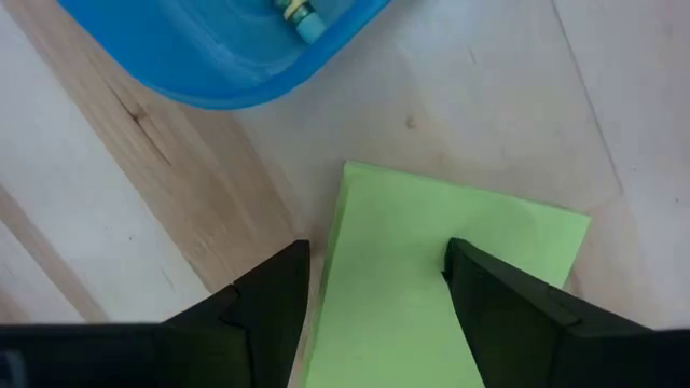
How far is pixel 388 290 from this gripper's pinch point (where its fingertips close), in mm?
14

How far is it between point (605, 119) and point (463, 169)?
1.57 inches

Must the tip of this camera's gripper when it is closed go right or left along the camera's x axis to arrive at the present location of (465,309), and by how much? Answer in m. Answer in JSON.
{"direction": "right", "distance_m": 0.021}

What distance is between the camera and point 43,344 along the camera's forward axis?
1.37 inches

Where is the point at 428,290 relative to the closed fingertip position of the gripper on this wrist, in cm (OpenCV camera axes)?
(1.2, 0.8, -1.1)

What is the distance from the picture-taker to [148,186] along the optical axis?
9.2 centimetres

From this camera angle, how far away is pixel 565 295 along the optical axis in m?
0.070

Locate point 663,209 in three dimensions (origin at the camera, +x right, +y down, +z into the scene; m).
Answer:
(0.089, 0.004, 0.097)

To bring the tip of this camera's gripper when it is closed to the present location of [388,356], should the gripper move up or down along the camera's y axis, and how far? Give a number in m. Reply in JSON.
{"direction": "down", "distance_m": 0.029}

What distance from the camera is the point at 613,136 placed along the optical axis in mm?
92

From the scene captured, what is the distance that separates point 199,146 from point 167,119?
1.0 cm

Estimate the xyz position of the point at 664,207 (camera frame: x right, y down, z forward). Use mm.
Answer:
(89, 3, 97)

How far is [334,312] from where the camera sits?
0.098 m

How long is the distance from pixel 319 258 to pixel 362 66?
52mm

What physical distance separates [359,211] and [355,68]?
0.036m

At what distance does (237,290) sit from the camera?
0.070 meters

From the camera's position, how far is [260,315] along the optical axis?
0.207ft

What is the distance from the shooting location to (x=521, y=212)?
0.092 m

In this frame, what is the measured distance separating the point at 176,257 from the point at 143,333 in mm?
68

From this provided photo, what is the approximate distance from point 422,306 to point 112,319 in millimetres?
90

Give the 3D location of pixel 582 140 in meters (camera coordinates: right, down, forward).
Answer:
(0.062, -0.015, 0.091)

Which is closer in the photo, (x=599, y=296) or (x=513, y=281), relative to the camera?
(x=513, y=281)

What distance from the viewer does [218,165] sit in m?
0.090

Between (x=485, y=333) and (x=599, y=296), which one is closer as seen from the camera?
(x=485, y=333)
